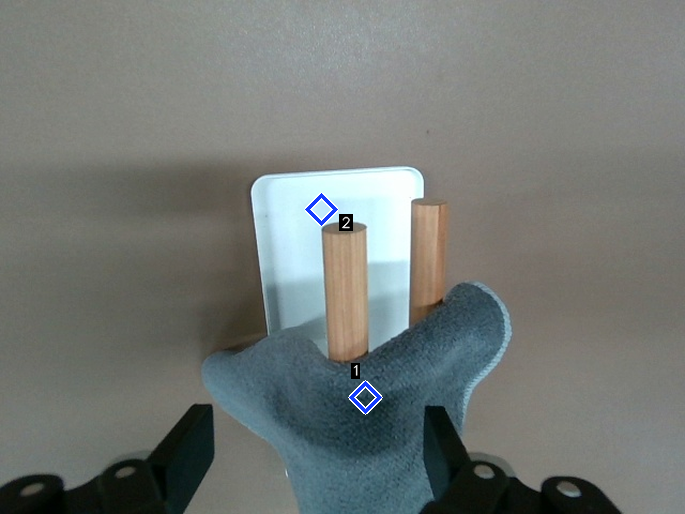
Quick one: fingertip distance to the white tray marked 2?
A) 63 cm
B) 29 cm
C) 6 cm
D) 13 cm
D) 13 cm

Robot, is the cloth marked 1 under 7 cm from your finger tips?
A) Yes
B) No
A) Yes

